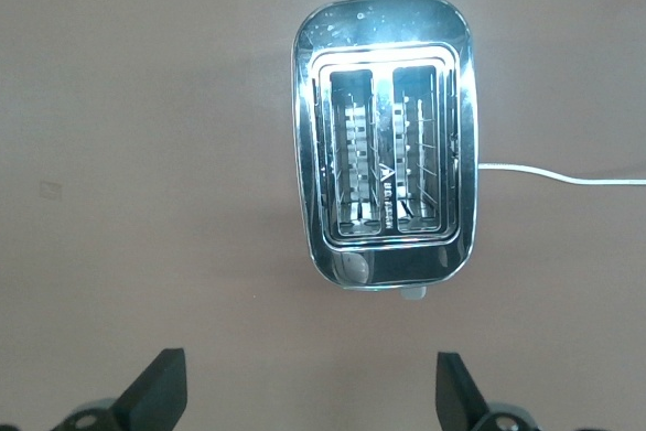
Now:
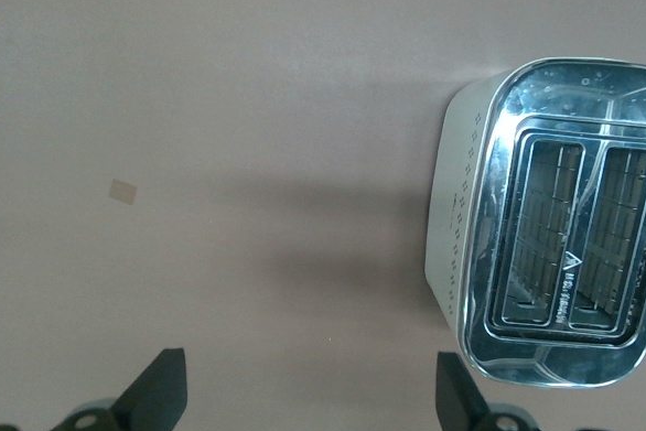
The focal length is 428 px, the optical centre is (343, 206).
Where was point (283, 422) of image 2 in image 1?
[229, 378]
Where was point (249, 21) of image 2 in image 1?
[131, 23]
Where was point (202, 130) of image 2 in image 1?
[109, 125]
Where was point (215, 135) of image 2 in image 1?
[120, 127]
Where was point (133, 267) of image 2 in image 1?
[72, 255]
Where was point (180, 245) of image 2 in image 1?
[108, 229]
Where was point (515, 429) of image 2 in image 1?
on the gripper
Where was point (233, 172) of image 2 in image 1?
[141, 158]
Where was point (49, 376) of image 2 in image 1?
[17, 365]
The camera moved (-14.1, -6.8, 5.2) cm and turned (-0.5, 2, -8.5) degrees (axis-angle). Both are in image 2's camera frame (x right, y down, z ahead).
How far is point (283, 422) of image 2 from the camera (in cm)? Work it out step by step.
In image 1: (229, 378)
Lens distortion: small
Corrected for the turn = (229, 378) rotated by (0.5, -2, 8.5) degrees = (189, 356)
Disparity in x = 189 − 283 = -94 px
Pixels from centre = 189 − 343 = -154 px
Depth = (focal length × move right − pixels from centre × move ahead) / disparity = (428 × (-14.1) − (-154) × 5.2) / (-94) = (-6034.8 − (-800.8)) / (-94) = -5234 / (-94) = 55.7 cm
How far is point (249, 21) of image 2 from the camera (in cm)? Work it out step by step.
In image 1: (131, 23)
Lens distortion: small
Corrected for the turn = (131, 23) rotated by (0.5, -2, 8.5) degrees = (142, -16)
Disparity in x = 142 − 249 = -107 px
Pixels from centre = 142 − 343 = -201 px
Depth = (focal length × move right − pixels from centre × move ahead) / disparity = (428 × (-14.1) − (-201) × 5.2) / (-107) = (-6034.8 − (-1045.2)) / (-107) = -4989.6 / (-107) = 46.6 cm
